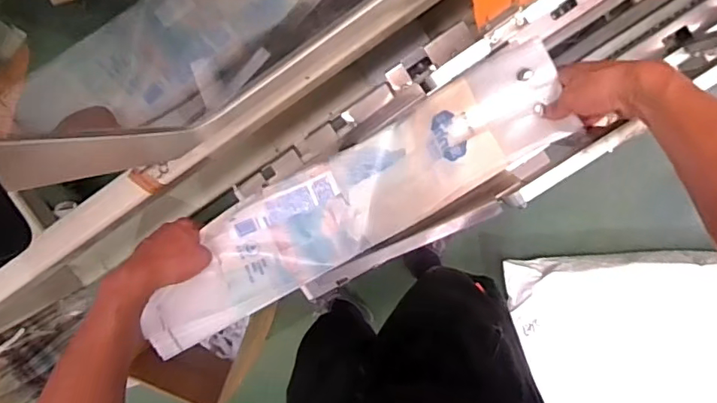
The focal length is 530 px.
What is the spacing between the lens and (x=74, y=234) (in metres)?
0.647

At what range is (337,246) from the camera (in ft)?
2.231

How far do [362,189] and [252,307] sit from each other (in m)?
0.203

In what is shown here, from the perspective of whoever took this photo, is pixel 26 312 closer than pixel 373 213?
No

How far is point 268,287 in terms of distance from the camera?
652 millimetres

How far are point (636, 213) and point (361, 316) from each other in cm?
76.5

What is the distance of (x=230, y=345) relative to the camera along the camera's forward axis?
1379mm

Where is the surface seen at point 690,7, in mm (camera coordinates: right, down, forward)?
(492, -288, 782)

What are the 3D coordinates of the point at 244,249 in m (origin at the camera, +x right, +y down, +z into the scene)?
(-0.144, 0.061, 0.665)

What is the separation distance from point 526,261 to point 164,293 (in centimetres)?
101.2

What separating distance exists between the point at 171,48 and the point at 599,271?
1.093 metres

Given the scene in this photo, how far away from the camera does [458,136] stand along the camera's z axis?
628 mm

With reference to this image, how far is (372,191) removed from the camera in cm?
68.8

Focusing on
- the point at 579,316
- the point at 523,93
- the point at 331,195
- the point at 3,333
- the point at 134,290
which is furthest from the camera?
the point at 579,316

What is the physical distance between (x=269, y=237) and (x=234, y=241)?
4.3 cm

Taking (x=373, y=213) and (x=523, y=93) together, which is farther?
(x=373, y=213)

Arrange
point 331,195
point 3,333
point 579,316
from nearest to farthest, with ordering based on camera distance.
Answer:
point 331,195 < point 3,333 < point 579,316

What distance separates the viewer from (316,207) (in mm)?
664

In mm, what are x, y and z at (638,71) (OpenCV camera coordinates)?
(254, -118, 479)

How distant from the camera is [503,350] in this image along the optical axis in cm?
72.7

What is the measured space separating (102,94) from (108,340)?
0.309 meters

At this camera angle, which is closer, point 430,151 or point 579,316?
point 430,151

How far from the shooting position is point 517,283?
4.457 ft
